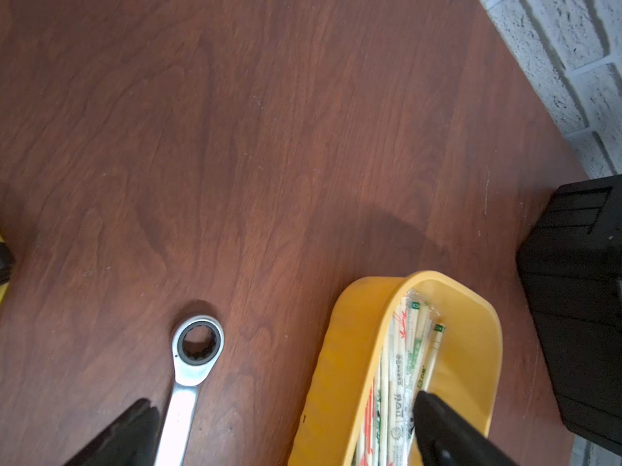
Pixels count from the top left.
the silver wrench separation from fingertips:
9.2 cm
